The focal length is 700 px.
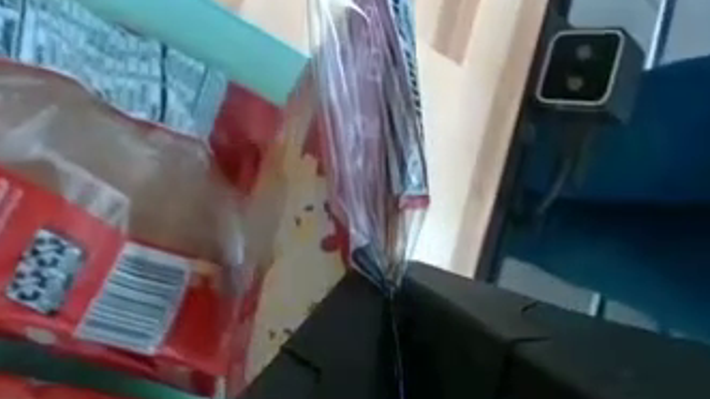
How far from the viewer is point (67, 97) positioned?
0.631ft

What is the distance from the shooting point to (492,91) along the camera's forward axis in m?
0.409

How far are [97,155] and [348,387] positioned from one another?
15.5cm

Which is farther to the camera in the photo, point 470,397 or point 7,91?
point 7,91

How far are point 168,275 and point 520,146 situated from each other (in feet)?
0.894

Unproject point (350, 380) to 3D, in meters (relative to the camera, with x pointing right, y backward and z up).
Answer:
(-0.001, -0.070, -0.018)

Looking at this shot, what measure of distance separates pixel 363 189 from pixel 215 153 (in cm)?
13.0

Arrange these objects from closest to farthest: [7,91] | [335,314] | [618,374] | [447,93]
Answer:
[618,374] < [335,314] < [7,91] < [447,93]

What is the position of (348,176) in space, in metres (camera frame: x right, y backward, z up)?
(-0.001, -0.104, 0.003)

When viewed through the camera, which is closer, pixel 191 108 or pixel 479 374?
pixel 479 374

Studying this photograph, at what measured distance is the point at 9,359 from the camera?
20.7 cm

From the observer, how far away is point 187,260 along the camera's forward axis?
218 mm

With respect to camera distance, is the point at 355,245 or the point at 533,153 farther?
the point at 533,153

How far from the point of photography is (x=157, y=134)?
0.692ft

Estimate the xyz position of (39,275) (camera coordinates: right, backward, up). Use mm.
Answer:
(-88, -189, -21)

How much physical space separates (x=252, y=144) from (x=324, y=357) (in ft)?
0.531

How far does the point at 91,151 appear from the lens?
0.651 ft

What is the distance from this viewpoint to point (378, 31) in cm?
11.2

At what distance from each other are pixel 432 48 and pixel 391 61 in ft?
0.890

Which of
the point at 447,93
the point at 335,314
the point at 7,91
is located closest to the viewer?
the point at 335,314

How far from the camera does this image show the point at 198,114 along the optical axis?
219mm

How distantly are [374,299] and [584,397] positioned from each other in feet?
0.134

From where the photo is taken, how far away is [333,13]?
0.112 m
